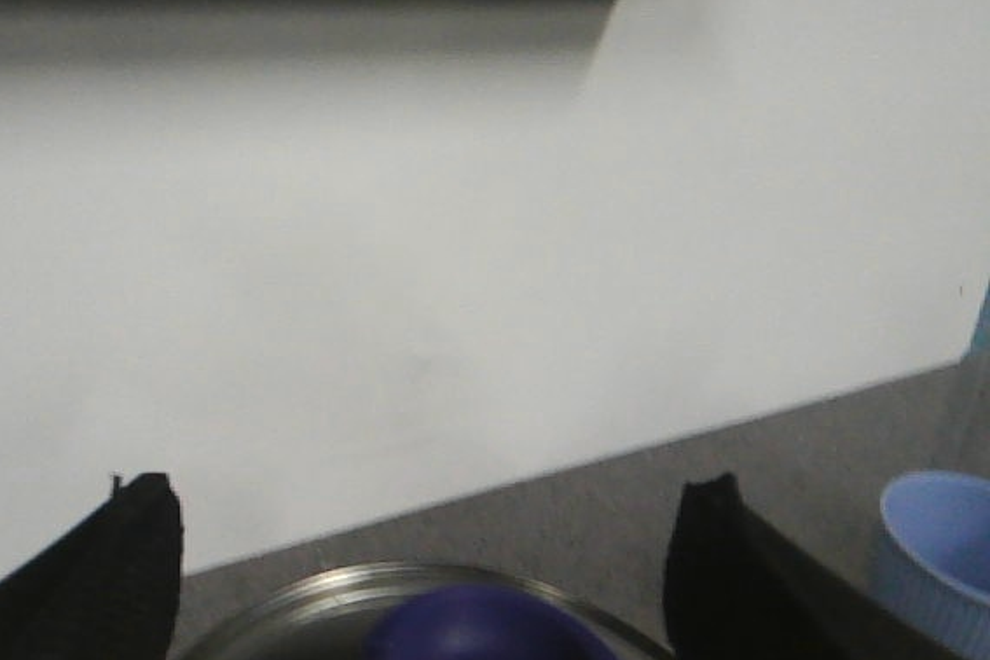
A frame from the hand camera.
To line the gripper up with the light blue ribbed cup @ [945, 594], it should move 19.9cm right and 15.3cm down.
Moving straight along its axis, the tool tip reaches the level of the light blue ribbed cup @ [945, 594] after 17.1cm.
